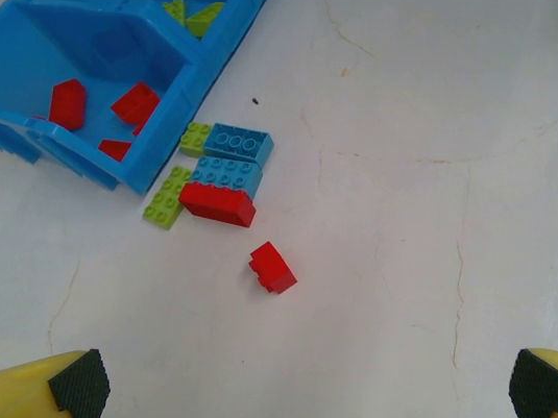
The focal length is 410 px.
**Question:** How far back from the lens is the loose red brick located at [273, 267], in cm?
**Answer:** Approximately 32.2 centimetres.

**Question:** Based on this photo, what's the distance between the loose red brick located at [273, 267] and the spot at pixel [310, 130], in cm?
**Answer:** Approximately 15.7 centimetres.

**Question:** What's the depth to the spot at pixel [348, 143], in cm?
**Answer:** Approximately 39.2 centimetres.

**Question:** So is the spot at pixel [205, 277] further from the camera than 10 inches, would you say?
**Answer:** Yes.

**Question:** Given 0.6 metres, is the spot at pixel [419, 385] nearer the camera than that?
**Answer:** Yes.

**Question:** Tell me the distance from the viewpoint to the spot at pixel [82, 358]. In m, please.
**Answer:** Approximately 0.088 metres.

